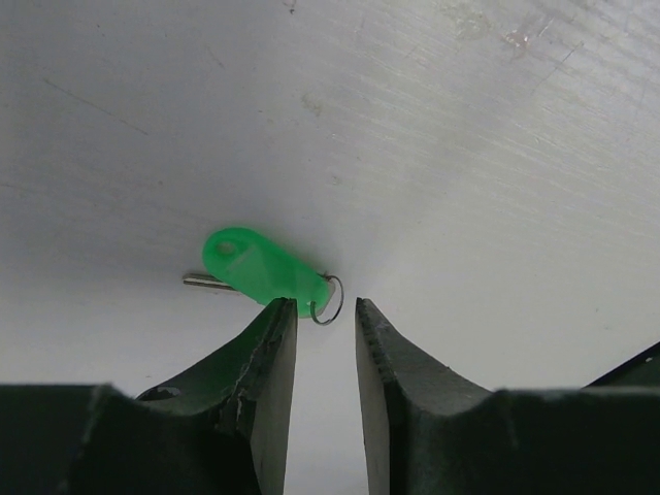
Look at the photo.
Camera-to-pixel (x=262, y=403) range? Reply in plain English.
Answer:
Pixel (x=262, y=403) appears at a camera distance of 71 millimeters.
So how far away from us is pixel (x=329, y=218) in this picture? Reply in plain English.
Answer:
Along the camera's viewing axis, pixel (x=329, y=218) is 139 millimeters out.
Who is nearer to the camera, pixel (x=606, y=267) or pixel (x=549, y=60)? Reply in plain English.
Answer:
The nearer to the camera, of pixel (x=606, y=267) and pixel (x=549, y=60), is pixel (x=549, y=60).
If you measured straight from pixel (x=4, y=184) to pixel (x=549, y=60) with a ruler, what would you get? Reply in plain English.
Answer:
Measured in 3D, the distance from pixel (x=4, y=184) to pixel (x=549, y=60) is 142 millimeters.
